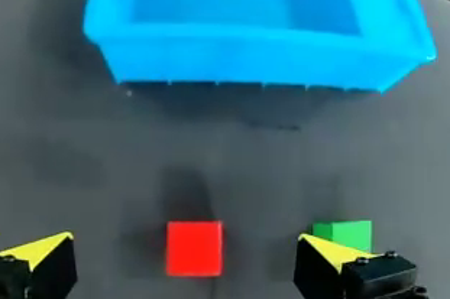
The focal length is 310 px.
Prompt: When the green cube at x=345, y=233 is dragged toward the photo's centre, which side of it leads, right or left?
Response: Left.

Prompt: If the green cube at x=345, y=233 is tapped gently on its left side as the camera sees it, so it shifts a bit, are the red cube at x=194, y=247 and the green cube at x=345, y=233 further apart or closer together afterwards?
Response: Further apart.

